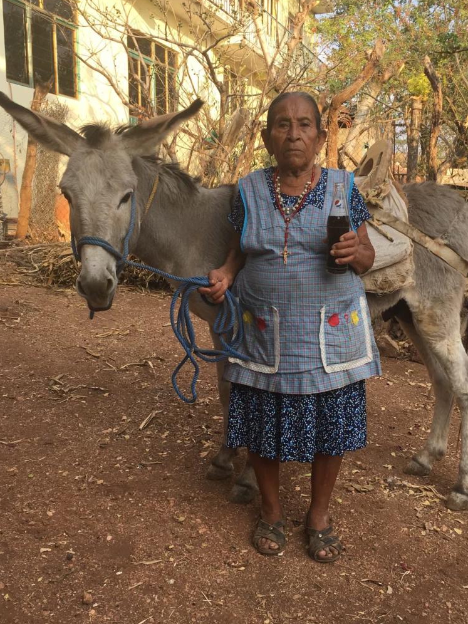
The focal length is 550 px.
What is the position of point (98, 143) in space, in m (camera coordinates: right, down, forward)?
(-0.61, -0.76, 2.54)

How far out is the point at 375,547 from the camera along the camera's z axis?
8.78ft

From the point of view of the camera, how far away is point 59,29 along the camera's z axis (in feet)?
34.4

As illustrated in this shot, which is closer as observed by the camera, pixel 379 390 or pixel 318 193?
pixel 318 193

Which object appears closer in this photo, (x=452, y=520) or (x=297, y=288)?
(x=297, y=288)

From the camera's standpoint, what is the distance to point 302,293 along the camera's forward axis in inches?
90.9

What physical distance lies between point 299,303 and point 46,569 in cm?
161

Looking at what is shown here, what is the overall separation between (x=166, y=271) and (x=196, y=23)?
11084 mm

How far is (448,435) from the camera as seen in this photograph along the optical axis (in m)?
3.80

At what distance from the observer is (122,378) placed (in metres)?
4.72

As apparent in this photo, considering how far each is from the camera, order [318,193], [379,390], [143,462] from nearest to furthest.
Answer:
1. [318,193]
2. [143,462]
3. [379,390]

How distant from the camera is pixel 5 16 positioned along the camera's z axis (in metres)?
9.61

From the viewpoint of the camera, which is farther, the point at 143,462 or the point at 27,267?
the point at 27,267

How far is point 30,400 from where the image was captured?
4145 mm

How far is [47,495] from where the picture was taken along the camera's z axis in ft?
9.78

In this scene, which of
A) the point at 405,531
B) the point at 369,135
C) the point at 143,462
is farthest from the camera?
the point at 369,135

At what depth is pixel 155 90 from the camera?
1089cm

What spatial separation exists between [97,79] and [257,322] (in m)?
10.4

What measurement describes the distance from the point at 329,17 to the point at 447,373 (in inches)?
521

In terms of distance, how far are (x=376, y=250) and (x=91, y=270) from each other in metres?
1.41

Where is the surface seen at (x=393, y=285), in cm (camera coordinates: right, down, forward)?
(83, -14, 286)

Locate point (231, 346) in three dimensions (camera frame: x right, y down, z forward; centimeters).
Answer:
(-1, 16, 257)

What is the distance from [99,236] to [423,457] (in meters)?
2.42
